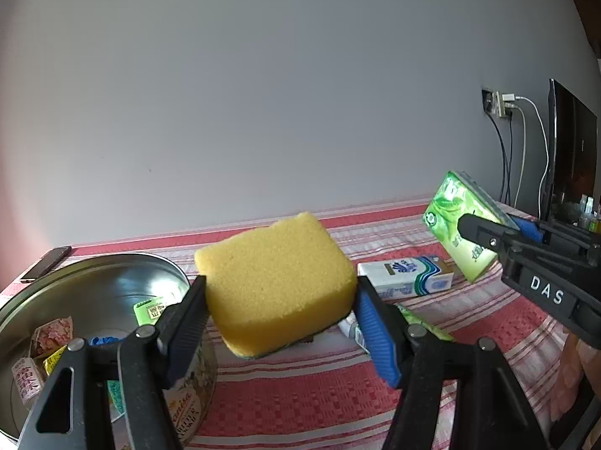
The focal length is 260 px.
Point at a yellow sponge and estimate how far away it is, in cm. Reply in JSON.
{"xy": [276, 276], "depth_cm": 10.8}
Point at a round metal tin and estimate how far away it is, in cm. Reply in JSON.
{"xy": [79, 305], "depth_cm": 22.7}
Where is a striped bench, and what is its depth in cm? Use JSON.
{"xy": [310, 401], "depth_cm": 14.9}
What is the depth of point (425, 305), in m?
0.226
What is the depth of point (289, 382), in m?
0.169
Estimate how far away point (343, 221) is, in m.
0.474
